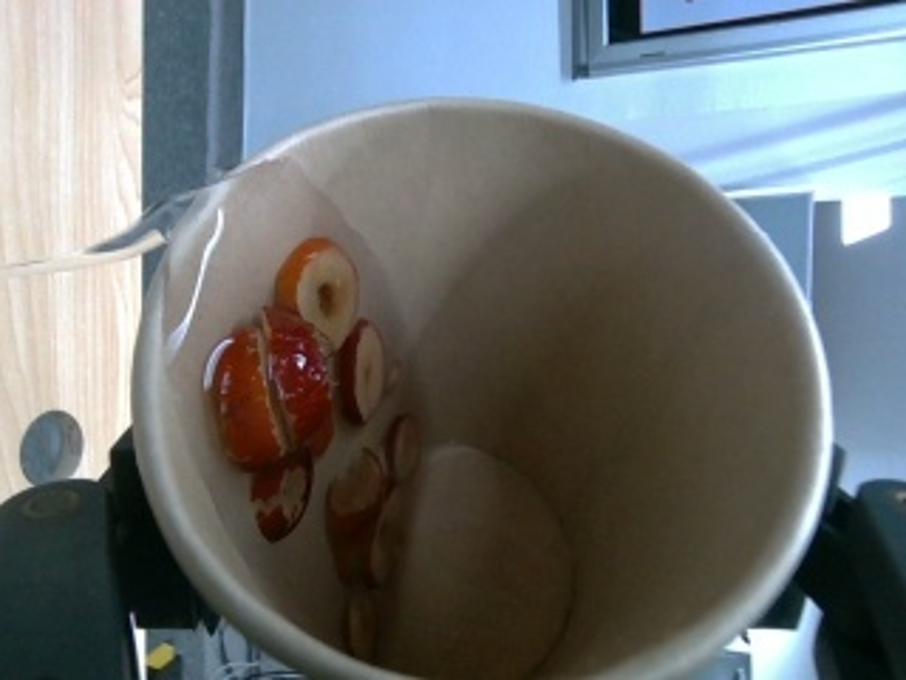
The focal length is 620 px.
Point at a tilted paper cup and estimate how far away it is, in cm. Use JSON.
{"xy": [502, 383], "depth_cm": 15.2}
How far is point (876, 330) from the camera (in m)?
1.589
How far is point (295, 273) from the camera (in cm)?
10.0
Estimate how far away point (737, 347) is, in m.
0.083
